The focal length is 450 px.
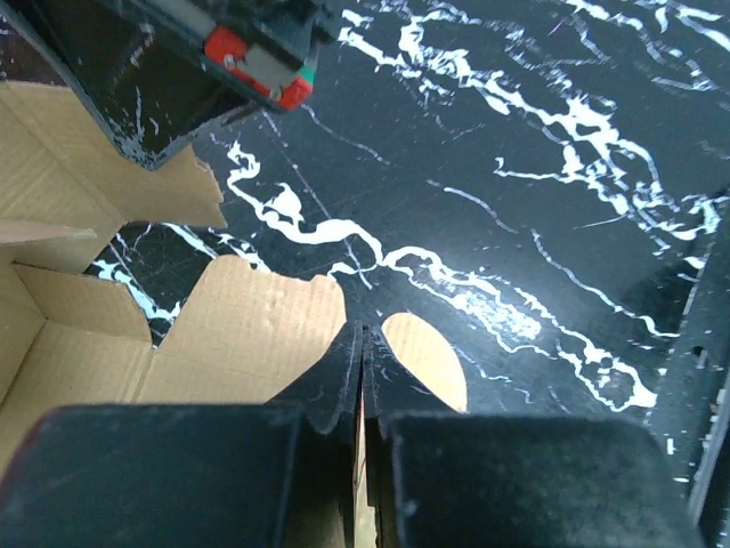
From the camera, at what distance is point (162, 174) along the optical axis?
165mm

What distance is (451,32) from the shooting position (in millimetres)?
276

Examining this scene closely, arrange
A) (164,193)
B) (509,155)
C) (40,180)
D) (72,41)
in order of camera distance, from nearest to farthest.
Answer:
(72,41)
(40,180)
(164,193)
(509,155)

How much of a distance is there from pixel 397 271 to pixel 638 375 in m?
0.13

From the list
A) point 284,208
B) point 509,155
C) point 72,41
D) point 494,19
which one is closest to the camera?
point 72,41

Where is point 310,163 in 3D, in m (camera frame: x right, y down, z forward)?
(-0.029, -0.060, 0.233)

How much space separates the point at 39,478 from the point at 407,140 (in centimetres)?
23.6

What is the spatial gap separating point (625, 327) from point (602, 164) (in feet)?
0.31

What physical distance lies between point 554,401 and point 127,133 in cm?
20.0

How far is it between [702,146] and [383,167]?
0.20 m

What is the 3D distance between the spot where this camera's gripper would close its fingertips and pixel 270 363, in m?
0.06

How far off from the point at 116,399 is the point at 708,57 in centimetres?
39.9

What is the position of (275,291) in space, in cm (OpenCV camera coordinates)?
(-4.0, 0.6, 19.3)

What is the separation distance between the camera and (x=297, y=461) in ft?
0.12

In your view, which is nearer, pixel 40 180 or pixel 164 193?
pixel 40 180

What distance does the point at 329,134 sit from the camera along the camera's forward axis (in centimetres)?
24.0

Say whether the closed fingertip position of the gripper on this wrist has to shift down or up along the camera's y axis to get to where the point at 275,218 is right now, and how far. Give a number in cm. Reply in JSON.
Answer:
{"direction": "up", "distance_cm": 4.9}

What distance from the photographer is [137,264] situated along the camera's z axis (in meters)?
0.20

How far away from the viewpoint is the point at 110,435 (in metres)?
0.03

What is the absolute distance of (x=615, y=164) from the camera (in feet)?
0.83

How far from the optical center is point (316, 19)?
8.0cm

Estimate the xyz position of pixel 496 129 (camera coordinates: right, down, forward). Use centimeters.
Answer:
(7.4, -8.5, 25.3)

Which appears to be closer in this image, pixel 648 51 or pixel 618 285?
pixel 618 285

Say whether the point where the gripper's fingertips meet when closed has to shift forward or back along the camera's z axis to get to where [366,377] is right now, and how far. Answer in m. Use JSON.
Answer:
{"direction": "back", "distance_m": 0.051}

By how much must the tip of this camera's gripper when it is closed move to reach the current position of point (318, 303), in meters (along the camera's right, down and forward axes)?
(-0.019, -0.009, 0.042)

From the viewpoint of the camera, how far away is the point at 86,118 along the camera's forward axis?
0.463ft

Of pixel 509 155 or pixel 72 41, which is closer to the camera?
pixel 72 41
